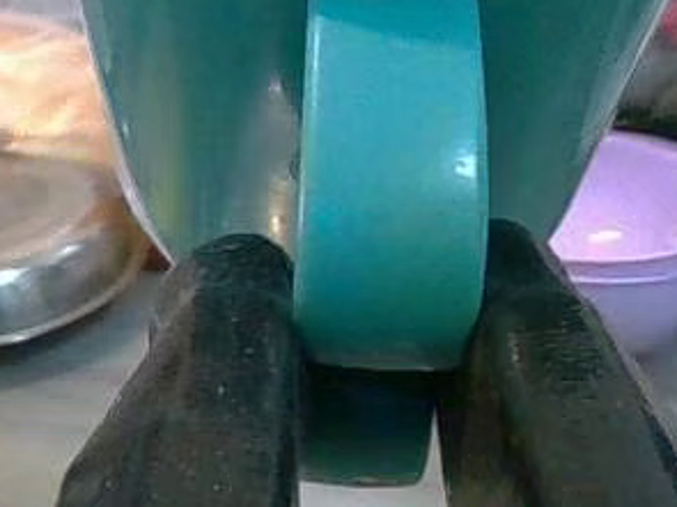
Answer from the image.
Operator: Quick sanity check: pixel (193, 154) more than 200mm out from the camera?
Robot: No.
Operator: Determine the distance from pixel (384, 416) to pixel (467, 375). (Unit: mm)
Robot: About 13mm.
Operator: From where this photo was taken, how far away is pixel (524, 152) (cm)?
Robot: About 10.9cm.
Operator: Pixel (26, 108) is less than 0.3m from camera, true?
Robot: No.
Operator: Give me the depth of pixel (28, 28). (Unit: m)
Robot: About 0.580m.
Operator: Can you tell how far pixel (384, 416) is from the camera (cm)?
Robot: About 8.9cm.
